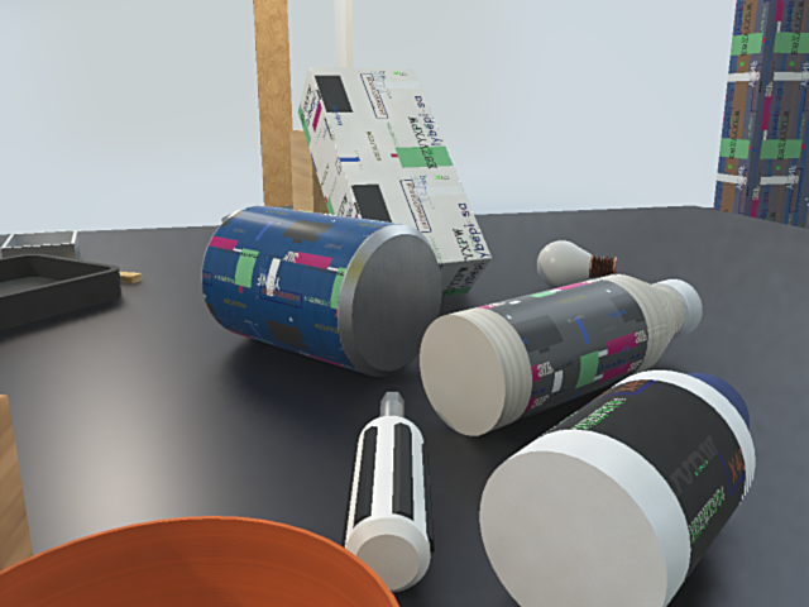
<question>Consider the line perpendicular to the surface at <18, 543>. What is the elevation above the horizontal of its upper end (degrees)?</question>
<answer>around 0°</answer>
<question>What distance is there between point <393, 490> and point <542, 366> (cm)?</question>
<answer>around 10 centimetres</answer>
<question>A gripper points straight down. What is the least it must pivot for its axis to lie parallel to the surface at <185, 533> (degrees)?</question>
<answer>around 1°</answer>
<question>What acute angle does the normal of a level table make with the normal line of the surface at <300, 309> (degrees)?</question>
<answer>around 89°</answer>
